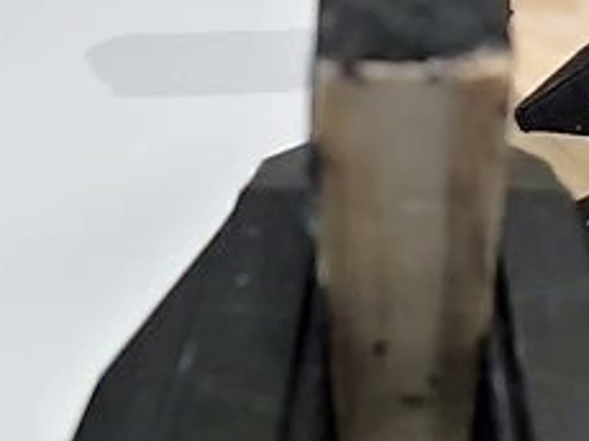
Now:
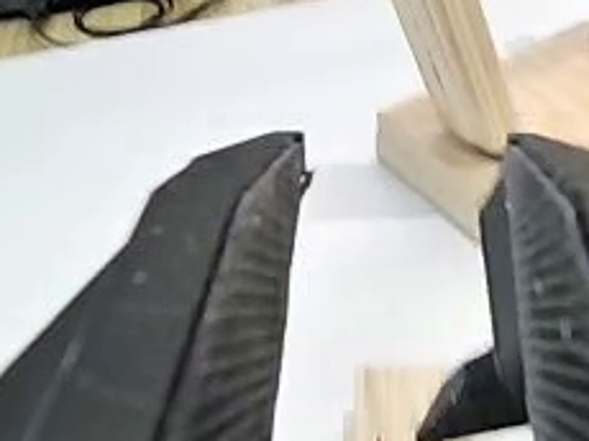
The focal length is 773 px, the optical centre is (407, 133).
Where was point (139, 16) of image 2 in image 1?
out of view
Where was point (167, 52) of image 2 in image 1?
out of view
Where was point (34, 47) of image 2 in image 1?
out of view
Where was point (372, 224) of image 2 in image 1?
hidden
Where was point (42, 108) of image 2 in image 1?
out of view
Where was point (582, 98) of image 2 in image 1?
out of view
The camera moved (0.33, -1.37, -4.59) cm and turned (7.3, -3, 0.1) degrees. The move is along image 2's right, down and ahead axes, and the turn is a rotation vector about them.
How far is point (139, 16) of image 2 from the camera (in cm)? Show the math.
Same point in image 1: out of view, so can't triangulate
Depth by eye ~ 54.7 cm
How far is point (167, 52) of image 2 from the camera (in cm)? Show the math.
Same point in image 1: out of view, so can't triangulate
Depth by eye ~ 47.6 cm
